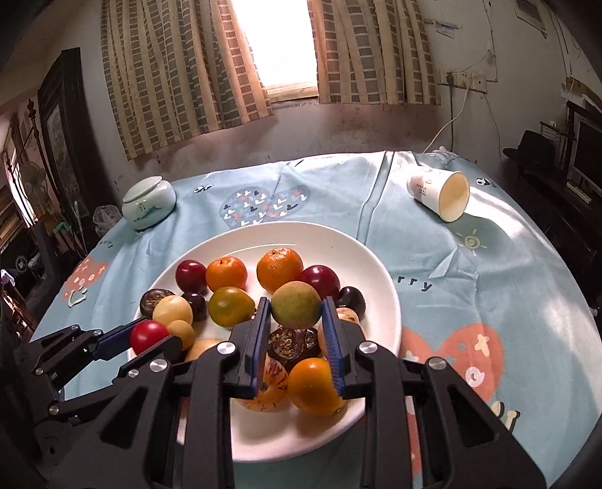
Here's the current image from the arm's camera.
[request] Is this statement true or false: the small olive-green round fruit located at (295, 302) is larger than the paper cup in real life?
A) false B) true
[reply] A
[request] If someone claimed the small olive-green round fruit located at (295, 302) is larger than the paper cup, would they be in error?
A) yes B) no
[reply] A
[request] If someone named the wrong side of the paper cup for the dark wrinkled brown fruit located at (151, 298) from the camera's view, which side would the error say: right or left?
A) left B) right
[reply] B
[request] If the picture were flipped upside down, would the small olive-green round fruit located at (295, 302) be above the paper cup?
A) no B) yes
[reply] B
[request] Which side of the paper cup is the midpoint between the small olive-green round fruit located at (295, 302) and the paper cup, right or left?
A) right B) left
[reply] B
